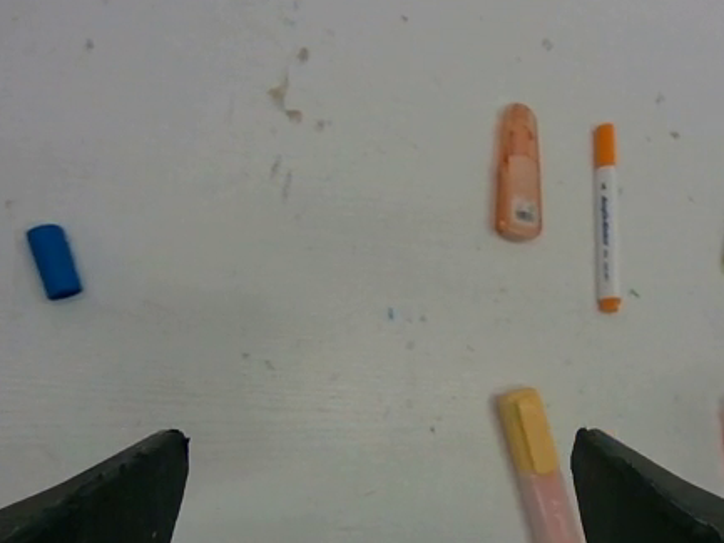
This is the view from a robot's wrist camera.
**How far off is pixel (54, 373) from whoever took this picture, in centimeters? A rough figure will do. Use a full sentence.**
The camera sees pixel (54, 373) at a depth of 29cm.

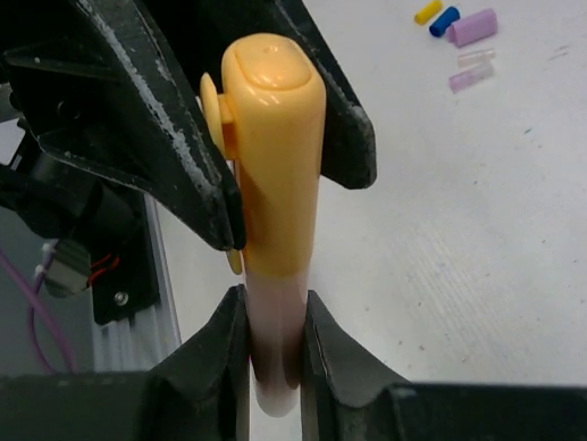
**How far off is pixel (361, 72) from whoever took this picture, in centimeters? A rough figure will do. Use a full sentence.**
The camera sees pixel (361, 72) at a depth of 48cm.

